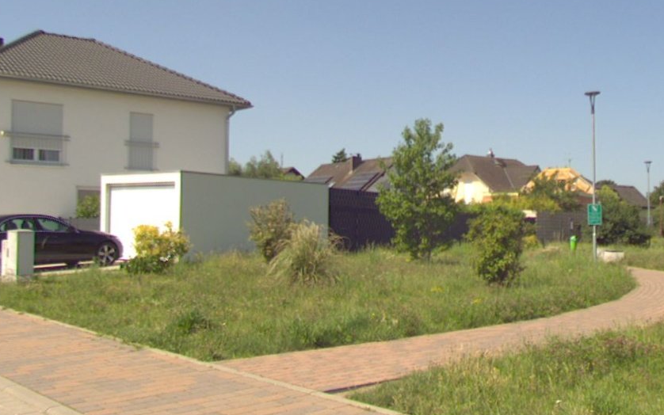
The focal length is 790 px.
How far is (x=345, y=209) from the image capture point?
2899 centimetres

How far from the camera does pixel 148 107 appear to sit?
29202mm

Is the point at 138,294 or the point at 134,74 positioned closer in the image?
the point at 138,294

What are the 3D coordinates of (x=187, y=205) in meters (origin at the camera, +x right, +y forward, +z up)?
(-3.99, 22.44, 0.06)

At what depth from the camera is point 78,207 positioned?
26.2m

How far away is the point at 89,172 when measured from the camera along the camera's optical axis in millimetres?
27935

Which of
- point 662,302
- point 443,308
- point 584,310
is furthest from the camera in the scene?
point 662,302

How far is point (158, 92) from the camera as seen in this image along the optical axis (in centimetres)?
2926

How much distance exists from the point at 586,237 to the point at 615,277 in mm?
32445

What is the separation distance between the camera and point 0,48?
93.1 ft

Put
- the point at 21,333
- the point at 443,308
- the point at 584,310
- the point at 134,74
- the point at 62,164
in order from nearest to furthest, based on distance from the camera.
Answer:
the point at 21,333 → the point at 443,308 → the point at 584,310 → the point at 62,164 → the point at 134,74

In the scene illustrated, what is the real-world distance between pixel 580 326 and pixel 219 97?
22.7 meters

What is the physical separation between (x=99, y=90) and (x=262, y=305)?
17417 mm

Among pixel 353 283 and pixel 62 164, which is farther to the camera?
pixel 62 164

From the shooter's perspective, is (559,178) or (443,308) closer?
(443,308)

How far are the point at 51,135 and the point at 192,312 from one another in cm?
1821

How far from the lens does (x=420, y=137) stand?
23.9 metres

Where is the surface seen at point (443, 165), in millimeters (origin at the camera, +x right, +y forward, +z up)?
(3370, 23499, 1202)

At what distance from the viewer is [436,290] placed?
49.0 ft

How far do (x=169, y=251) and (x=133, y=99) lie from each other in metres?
12.5

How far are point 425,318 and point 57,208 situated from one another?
1996 centimetres

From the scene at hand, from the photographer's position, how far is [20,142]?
26.7 metres

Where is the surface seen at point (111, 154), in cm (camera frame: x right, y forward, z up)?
(-767, 2840, 181)
